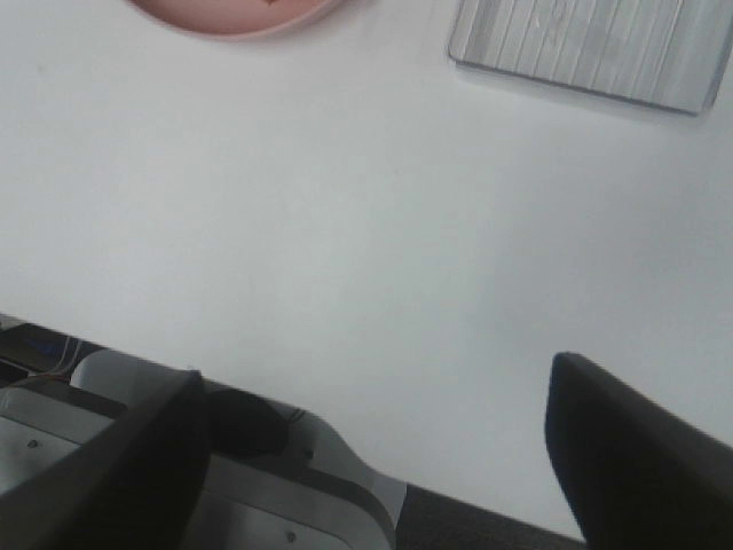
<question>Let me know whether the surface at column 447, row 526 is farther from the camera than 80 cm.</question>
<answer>Yes</answer>
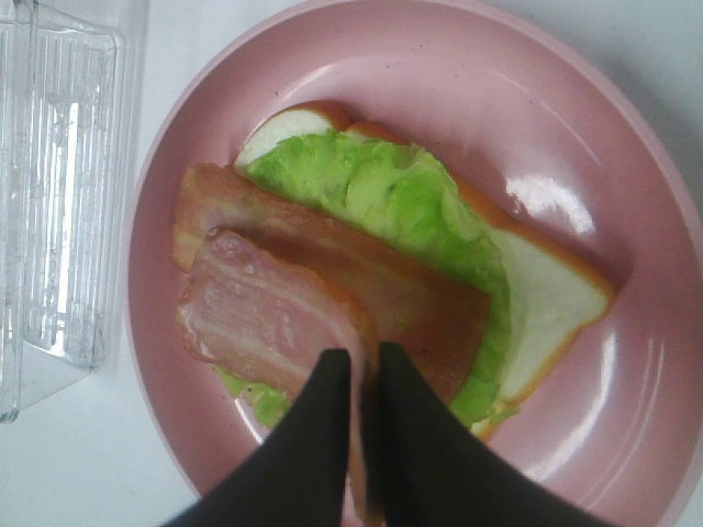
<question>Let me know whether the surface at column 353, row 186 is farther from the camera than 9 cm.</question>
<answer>Yes</answer>
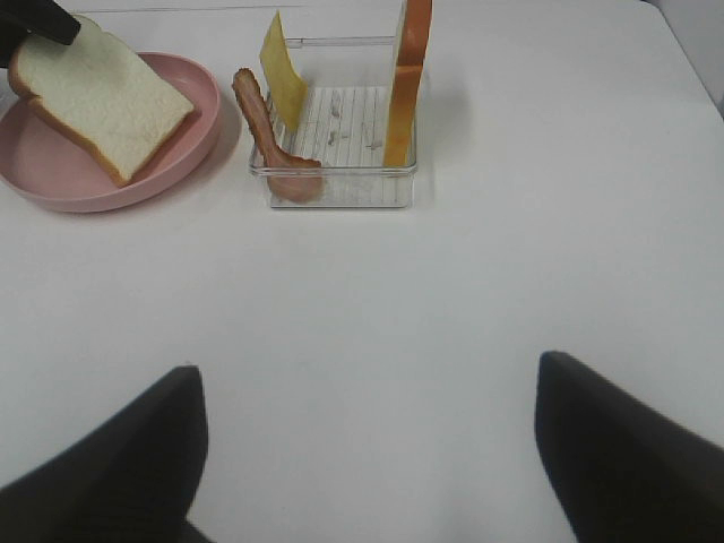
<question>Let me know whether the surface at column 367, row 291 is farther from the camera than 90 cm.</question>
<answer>No</answer>
